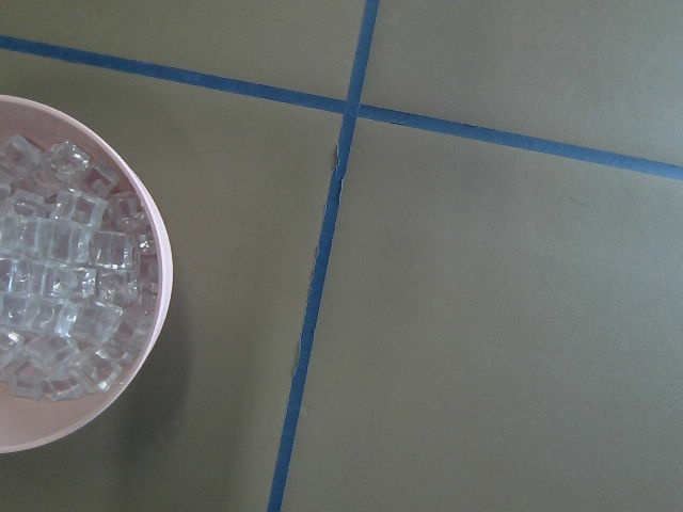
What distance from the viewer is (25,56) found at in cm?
36.7

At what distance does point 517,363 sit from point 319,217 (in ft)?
0.61

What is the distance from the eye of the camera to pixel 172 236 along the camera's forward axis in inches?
14.51

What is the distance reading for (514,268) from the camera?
0.37 m

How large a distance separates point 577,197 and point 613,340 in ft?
0.37

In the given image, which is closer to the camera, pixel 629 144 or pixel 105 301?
pixel 105 301

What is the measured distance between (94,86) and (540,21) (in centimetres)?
33.8

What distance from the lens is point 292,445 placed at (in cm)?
37.2

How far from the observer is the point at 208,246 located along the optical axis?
0.37 m

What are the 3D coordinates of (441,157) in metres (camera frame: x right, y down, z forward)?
(0.074, -0.073, 0.372)

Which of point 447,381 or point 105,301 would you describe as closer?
point 105,301

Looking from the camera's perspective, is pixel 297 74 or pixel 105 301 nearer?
pixel 105 301

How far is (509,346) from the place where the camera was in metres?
0.37

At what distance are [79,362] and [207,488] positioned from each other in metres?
0.14

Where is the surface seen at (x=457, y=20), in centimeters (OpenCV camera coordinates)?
(8.6, -17.6, 37.1)

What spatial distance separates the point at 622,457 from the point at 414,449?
160 mm

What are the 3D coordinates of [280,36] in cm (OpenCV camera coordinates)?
(-4.7, -16.3, 36.9)

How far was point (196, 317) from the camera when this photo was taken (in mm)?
370

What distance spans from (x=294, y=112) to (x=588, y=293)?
262 millimetres

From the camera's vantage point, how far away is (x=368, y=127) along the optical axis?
0.37m

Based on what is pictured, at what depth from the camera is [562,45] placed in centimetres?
37.2
